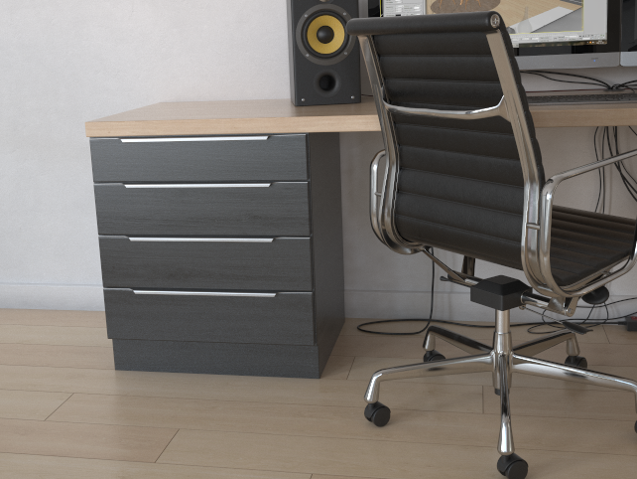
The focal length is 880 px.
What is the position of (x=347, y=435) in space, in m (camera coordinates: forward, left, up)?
(2.17, -0.07, -0.48)

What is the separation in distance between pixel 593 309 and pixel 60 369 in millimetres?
1690

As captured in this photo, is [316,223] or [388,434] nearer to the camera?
[388,434]

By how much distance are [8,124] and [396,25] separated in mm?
1748

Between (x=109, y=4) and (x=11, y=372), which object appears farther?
(x=109, y=4)

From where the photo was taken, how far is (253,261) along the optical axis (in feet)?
7.94

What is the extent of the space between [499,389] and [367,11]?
49.8 inches

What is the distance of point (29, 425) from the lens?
7.44 ft

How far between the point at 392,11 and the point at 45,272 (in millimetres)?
1587

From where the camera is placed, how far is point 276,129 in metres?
2.32

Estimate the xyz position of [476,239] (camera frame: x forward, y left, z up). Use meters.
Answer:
(2.00, -0.36, 0.00)

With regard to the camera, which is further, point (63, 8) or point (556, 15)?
point (63, 8)

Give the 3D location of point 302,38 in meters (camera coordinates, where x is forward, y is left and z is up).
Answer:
(2.55, 0.05, 0.59)

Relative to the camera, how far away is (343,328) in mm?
2925

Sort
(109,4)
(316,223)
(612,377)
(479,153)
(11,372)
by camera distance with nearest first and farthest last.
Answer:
(479,153)
(612,377)
(316,223)
(11,372)
(109,4)

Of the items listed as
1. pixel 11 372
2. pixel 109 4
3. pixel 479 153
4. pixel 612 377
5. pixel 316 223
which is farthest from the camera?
pixel 109 4

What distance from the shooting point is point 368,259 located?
2983mm

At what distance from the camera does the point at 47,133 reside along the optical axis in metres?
3.08

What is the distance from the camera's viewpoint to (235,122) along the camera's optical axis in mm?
2334

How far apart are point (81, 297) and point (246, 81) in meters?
1.01

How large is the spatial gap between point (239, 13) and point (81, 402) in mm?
1332

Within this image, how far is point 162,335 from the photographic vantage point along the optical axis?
2.52 meters

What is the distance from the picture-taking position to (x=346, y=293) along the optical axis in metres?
3.01
